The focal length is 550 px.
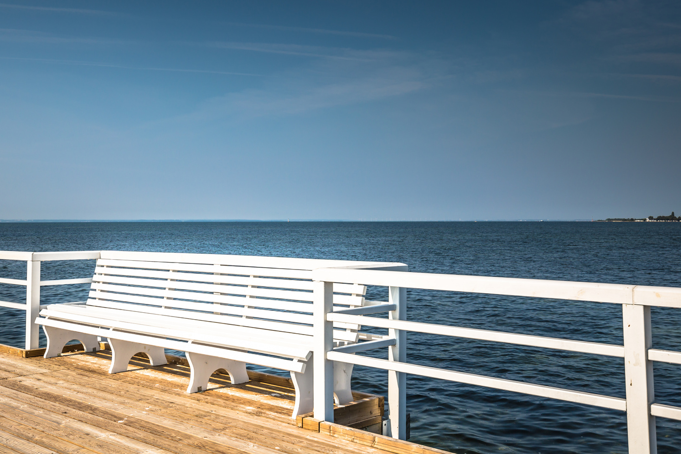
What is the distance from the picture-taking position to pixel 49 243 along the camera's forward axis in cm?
6081

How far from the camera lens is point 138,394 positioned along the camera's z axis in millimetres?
4059

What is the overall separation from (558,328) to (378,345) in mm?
12968

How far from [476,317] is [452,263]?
22455mm

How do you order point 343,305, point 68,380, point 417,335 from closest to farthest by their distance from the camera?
point 343,305 < point 68,380 < point 417,335

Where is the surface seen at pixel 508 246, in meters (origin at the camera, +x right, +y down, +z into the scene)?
(18.66, 2.17, 60.59)

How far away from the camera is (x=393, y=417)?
135 inches

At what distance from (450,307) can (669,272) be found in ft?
71.9

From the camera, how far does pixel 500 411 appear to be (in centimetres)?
767

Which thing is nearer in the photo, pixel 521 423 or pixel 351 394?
pixel 351 394

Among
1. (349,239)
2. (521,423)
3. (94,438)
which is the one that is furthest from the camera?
(349,239)

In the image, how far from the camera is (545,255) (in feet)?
156

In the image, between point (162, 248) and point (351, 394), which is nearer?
point (351, 394)

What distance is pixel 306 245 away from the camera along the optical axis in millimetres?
60938

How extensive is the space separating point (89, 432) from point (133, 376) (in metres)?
1.47

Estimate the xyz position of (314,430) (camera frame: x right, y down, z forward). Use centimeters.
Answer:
(-16, 120, 321)

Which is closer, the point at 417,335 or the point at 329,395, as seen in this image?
the point at 329,395

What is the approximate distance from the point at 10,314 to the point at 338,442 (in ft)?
50.7

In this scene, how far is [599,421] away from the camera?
739 cm

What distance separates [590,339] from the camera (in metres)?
13.0

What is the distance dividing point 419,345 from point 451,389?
3344 millimetres

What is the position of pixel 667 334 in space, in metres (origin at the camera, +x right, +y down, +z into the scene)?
(8.39, 2.77, 13.99)

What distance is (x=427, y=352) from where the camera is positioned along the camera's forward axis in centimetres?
1141
